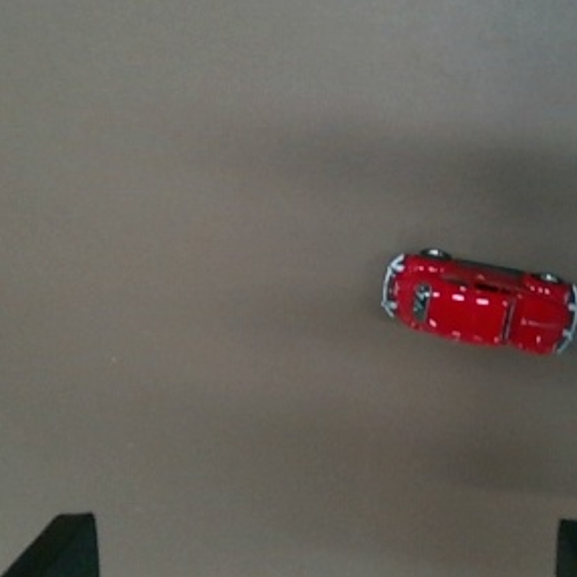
A grasp on the toy at 479,305 requires a jaw opening of about 5 cm.
At full length, the toy at 479,305 measures close to 11 cm.
Relative to the camera, the toy at 479,305 sits at a depth of 44 cm.
